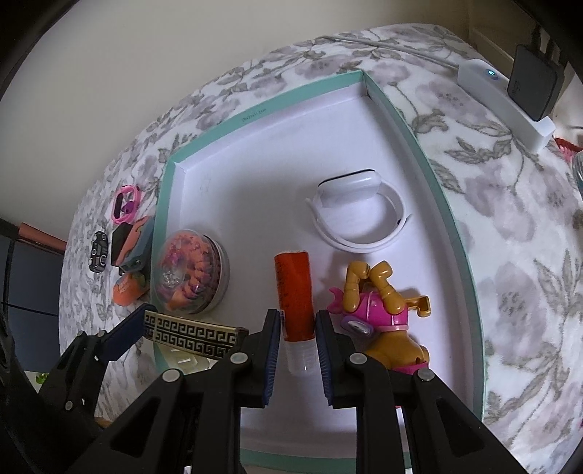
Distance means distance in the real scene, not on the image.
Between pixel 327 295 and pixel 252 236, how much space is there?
76 millimetres

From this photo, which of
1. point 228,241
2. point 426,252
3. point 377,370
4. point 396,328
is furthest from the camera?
point 228,241

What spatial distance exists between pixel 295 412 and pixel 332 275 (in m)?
0.101

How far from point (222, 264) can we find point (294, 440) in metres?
0.147

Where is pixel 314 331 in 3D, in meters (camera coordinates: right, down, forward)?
(0.011, 0.043, 0.124)

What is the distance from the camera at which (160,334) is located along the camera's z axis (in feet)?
0.404

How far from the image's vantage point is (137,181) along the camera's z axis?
0.301m

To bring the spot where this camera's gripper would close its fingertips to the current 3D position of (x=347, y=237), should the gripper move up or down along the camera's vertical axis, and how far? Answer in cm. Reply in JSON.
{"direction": "up", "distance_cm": 4.9}

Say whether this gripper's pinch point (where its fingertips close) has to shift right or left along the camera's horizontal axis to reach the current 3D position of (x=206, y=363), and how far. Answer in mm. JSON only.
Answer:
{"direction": "left", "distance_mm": 61}

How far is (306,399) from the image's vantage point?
130mm

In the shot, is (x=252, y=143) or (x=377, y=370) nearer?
(x=377, y=370)

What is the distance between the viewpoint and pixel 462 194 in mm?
124

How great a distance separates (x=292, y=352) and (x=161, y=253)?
149mm

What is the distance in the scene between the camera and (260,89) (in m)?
0.235

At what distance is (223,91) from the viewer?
27.1 cm

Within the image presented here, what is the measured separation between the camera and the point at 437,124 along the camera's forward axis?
0.461ft

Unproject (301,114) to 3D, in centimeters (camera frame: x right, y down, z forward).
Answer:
(0.5, -14.1, 19.1)

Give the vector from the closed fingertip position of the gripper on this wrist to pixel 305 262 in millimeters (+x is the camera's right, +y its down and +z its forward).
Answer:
(5, -33, 3)

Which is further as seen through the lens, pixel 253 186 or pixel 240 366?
pixel 253 186

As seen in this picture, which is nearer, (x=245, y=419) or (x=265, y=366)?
(x=265, y=366)

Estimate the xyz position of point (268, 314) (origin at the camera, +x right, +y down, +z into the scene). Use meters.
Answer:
(-0.014, 0.030, 0.114)

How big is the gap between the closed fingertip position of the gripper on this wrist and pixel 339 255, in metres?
0.049

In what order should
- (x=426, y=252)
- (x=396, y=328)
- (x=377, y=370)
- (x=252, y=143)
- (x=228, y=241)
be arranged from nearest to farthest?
(x=377, y=370)
(x=396, y=328)
(x=426, y=252)
(x=228, y=241)
(x=252, y=143)

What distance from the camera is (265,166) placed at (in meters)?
0.189

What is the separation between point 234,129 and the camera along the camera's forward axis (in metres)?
0.202

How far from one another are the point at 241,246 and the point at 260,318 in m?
0.060

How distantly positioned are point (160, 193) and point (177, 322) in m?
0.151
